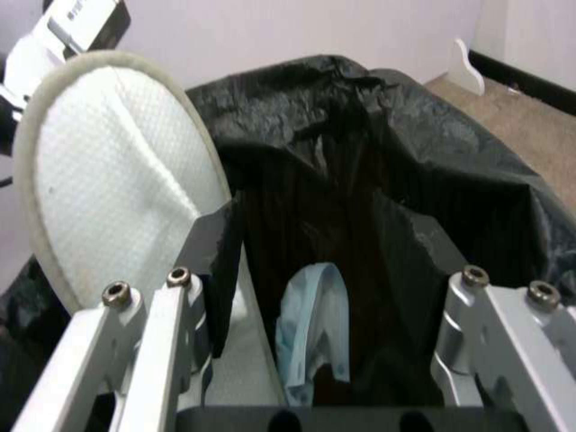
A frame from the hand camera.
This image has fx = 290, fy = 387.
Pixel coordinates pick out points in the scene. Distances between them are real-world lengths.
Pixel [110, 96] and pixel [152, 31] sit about 46.1 cm from each other.
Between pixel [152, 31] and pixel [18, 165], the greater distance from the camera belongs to pixel [152, 31].
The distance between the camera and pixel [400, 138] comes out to 15.1 cm.
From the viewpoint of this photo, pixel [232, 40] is 61.5 cm away.
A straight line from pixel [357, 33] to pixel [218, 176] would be 70.0 cm long.
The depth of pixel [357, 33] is 77.3 cm.
